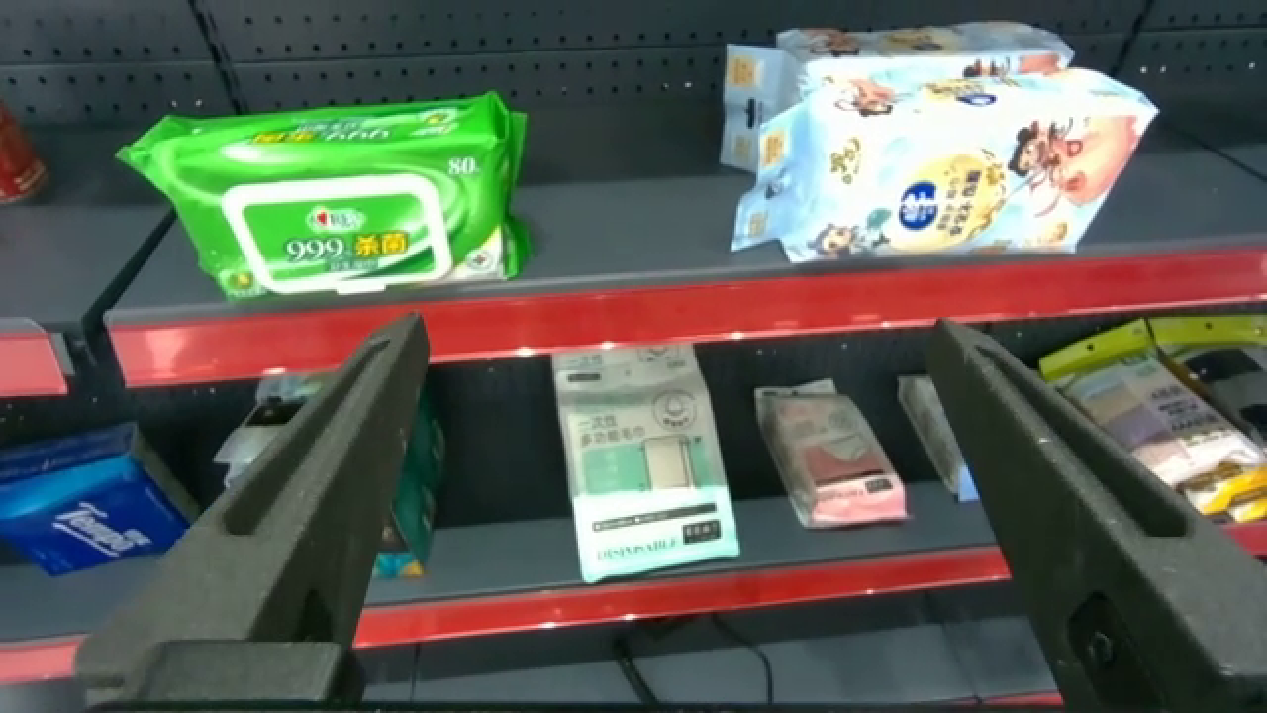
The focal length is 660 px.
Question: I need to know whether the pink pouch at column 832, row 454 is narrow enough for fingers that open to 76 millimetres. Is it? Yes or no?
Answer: no

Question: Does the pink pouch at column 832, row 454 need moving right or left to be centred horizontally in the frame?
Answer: left

